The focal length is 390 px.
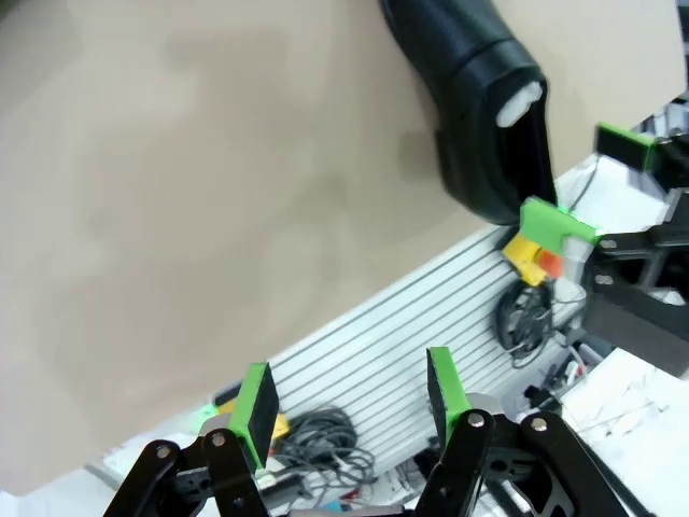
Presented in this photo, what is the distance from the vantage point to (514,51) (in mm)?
213

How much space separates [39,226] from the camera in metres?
0.231

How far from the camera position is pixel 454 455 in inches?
3.34

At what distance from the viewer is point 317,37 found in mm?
249

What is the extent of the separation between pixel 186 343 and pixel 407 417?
0.501 meters

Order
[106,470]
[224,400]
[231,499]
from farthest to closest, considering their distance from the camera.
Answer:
[106,470] → [224,400] → [231,499]

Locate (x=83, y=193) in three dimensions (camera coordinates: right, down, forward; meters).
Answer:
(-0.191, -0.052, 0.237)

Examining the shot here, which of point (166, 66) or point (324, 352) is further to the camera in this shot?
point (324, 352)

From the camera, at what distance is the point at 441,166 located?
32.9cm

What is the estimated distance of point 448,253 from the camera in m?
0.556

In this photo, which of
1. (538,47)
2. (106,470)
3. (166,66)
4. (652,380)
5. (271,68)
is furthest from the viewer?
(106,470)

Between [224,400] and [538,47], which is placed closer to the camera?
[538,47]

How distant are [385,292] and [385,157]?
0.886ft

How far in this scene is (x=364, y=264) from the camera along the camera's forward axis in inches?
13.61

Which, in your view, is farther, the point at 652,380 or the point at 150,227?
the point at 652,380

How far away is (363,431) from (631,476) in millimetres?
669

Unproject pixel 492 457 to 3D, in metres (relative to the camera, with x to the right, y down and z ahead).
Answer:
(0.040, 0.053, 0.093)

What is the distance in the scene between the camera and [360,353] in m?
0.579

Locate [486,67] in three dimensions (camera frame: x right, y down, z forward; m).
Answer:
(0.089, -0.126, 0.216)

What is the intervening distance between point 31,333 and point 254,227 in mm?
226

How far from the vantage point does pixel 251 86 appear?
0.250 meters

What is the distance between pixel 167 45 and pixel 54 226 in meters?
0.157

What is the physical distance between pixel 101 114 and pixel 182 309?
16.7 cm
